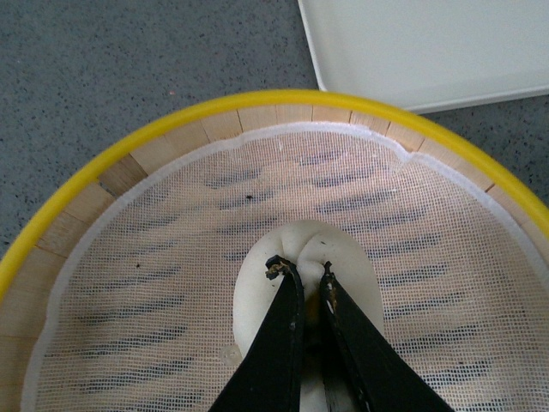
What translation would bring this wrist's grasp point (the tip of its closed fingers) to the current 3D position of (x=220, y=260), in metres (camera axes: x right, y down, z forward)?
(-0.034, 0.002, 0.059)

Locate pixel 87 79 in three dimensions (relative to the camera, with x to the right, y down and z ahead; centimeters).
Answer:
(-14.2, -10.0, 25.8)

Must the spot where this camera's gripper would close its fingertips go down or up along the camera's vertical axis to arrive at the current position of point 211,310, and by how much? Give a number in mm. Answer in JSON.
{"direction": "down", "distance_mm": 22}

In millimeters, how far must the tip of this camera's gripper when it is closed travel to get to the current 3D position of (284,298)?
21

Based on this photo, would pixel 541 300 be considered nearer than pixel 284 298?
No

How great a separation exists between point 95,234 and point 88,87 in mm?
154

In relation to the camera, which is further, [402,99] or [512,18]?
[512,18]

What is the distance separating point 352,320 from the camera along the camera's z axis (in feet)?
0.246

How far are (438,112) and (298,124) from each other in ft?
0.387

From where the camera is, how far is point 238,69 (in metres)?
0.247

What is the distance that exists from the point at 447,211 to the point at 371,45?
0.160 metres

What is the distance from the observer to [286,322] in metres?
0.074

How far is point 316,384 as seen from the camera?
0.082 metres

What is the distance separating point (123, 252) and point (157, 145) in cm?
5.3

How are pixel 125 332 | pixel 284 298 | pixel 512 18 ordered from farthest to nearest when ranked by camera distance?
pixel 512 18 > pixel 125 332 > pixel 284 298

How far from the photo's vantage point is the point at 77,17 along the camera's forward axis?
291 millimetres

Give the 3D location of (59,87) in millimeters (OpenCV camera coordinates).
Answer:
(-163, -94, 259)

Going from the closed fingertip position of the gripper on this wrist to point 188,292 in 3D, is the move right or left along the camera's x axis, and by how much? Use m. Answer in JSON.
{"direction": "left", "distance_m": 0.048}

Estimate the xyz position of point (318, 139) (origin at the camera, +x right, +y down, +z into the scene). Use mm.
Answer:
(22, -35, 166)

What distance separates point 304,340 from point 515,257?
10.5 cm

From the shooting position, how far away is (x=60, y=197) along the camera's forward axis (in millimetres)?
141

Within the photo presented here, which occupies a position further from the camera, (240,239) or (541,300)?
(240,239)

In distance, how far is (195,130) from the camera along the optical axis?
15.8 centimetres

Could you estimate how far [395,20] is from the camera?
26.3cm

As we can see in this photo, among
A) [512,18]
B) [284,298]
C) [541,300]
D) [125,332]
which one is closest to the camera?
[284,298]

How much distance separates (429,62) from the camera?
0.243 metres
